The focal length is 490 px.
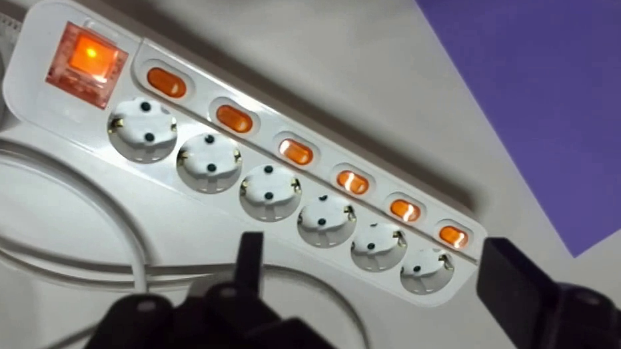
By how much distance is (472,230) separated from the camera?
340 millimetres

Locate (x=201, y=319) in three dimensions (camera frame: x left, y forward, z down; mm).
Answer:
(26, 112, 34)

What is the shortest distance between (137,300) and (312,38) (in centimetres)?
23.2

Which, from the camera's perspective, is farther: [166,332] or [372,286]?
[372,286]

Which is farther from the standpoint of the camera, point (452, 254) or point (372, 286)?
point (372, 286)

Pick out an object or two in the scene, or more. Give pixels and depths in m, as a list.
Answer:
- larger red lit switch (89, 61): 0.259 m

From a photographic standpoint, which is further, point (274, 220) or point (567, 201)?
point (567, 201)

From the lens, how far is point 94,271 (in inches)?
13.77

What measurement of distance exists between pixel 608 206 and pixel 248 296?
1.196 feet

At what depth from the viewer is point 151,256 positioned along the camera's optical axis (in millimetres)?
353

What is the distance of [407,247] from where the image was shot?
1.114 feet

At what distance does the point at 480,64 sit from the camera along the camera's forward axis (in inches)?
12.90

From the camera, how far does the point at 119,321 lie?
0.10 m

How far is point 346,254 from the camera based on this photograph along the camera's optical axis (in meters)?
0.33

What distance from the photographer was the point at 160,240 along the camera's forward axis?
34.9 centimetres

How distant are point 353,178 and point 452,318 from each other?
184mm

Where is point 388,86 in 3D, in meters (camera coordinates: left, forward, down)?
(-0.050, 0.325, -0.057)

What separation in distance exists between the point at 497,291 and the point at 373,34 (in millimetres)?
199
